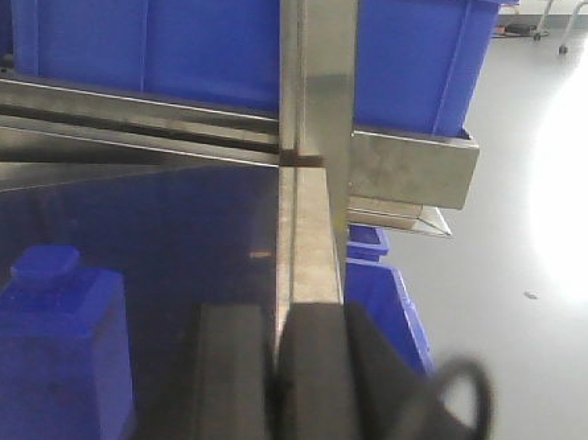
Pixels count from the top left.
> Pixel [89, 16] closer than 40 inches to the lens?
Yes
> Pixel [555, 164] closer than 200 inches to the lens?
Yes
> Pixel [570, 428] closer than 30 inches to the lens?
No
